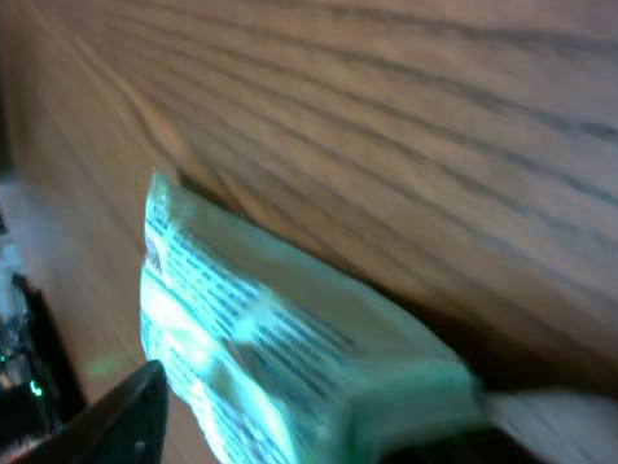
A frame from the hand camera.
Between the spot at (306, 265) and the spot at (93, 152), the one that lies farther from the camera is the spot at (93, 152).
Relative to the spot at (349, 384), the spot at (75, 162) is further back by 184 millimetres.
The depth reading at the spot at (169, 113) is 152 millimetres.
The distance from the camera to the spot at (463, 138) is 75 millimetres.
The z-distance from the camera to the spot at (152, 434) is 83 millimetres.
